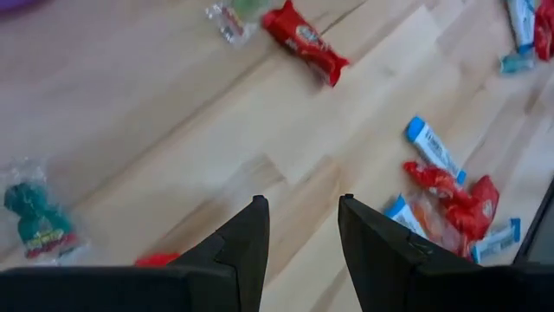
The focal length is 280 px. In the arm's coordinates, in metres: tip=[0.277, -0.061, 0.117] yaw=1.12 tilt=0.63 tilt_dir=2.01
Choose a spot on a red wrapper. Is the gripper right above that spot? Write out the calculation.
Red wrapper: at (291, 30)
Going straight down, the gripper lands at: (227, 201)
Error right in the image: about 0.050 m
Error up in the image: about 0.150 m
Image right, in the arm's axes = (cos(yaw), sin(yaw)) = (cos(1.12), sin(1.12)) = (0.436, 0.900)
Image up, in the arm's axes = (-sin(yaw), cos(yaw)) = (-0.900, 0.436)
Move = error right * image right + error up * image up = 0.050 * (0.436, 0.900) + 0.150 * (-0.900, 0.436) = (-0.113, 0.110) m
Goal = tip + move = (0.277, -0.061) + (-0.113, 0.110) = (0.164, 0.049) m
Length of the move = sqrt((-0.113)^2 + 0.110^2) = 0.158 m
Lined up (within 0.02 m)? 0.158 >= 0.02, so no
